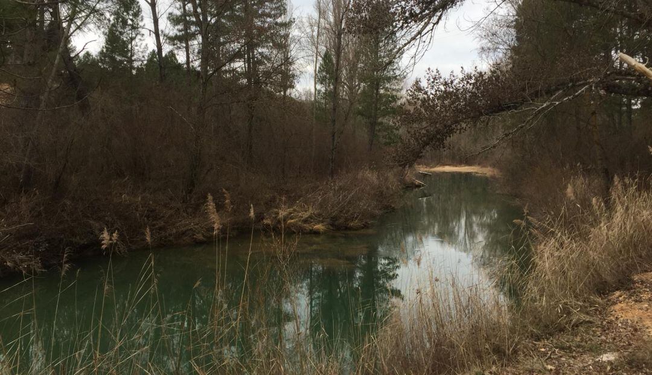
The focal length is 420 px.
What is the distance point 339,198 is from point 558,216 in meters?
7.27

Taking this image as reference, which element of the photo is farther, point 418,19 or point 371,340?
point 418,19

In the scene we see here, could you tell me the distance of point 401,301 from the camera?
5.64m

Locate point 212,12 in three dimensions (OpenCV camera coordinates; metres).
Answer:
(-3.76, -5.82, 13.80)

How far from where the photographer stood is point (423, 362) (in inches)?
146

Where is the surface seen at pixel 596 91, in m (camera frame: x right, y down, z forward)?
(5.16, -1.83, 7.94)

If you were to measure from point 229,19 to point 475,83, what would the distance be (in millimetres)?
13244

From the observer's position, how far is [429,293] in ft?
16.3

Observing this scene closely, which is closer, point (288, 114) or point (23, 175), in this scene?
point (23, 175)

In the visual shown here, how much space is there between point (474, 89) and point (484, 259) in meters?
3.68

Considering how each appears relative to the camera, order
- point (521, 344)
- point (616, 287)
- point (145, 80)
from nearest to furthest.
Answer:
point (521, 344) < point (616, 287) < point (145, 80)

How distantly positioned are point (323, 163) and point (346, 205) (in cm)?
629

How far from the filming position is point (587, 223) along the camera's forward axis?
7137 mm

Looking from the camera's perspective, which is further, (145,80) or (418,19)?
(145,80)

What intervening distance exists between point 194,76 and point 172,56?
5028 mm

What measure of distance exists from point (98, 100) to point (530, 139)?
16330 mm

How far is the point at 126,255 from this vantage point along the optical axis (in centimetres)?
1030

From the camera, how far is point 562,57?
9.10 metres

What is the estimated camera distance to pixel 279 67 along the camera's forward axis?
47.9ft

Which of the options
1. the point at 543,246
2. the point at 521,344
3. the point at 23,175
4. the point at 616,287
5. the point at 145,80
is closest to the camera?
the point at 521,344

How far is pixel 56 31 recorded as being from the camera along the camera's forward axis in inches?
405

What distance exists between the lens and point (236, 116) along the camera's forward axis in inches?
718

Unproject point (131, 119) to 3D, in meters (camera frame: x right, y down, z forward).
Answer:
(-6.39, -2.22, 13.65)
